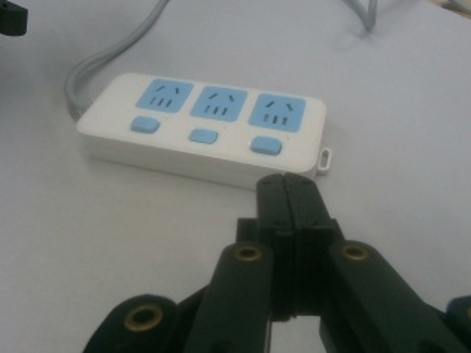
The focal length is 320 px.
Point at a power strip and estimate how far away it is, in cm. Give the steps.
Location: (225, 134)
Edges: (85, 113), (330, 150)
Span in the image = √((330 − 85)² + (150 − 113)²) = 248 px
Physical span ≈ 17.5 cm
Depth = focal length × physical span ÷ span in the image = 320 × 17.5 ÷ 248 = 22.6 cm
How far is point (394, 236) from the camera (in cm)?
19.6
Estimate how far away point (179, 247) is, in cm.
19.6
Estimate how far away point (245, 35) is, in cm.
33.2
